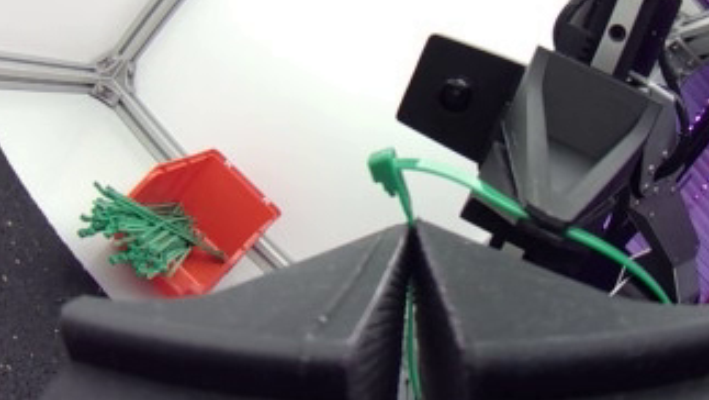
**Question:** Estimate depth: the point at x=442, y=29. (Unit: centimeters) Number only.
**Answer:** 76

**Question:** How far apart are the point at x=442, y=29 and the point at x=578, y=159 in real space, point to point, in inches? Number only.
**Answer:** 27

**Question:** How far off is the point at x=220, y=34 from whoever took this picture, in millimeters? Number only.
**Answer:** 816

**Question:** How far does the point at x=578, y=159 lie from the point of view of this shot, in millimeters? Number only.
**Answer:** 141

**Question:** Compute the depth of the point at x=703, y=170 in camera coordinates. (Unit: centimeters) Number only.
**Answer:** 223

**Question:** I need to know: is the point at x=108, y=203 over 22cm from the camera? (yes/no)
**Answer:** yes

